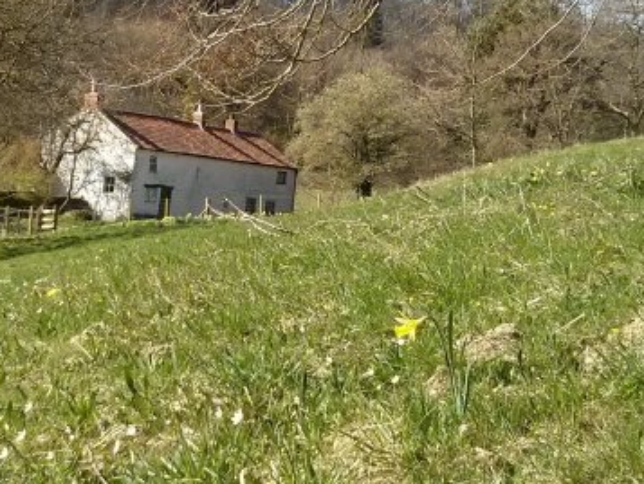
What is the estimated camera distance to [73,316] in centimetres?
545

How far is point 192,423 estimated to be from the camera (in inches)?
127

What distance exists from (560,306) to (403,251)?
1.85 meters

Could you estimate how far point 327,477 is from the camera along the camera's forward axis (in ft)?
8.17

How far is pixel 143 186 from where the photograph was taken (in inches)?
2105

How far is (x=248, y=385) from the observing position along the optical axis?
11.3ft

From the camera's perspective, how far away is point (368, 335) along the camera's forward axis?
3957mm

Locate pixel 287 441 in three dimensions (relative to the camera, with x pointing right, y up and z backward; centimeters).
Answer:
(-11, -62, -286)

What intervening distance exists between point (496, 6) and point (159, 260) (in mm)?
3513

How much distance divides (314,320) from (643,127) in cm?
4059

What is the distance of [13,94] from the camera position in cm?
3106

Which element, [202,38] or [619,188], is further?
[619,188]

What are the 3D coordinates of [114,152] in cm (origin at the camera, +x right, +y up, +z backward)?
(-1242, 535, -5353)

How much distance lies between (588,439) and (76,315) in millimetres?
3622

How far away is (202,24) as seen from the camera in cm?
603

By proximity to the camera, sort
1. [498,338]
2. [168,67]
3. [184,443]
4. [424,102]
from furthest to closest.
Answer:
[424,102], [168,67], [498,338], [184,443]

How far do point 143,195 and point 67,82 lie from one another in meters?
23.6

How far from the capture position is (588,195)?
7.00m

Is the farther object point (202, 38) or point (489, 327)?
point (202, 38)

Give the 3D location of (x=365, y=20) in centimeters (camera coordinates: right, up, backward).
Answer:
(27, 143, -598)

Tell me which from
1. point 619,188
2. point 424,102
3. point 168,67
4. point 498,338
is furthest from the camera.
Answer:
point 424,102

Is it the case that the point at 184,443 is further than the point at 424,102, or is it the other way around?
the point at 424,102

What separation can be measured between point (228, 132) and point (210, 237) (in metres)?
52.2
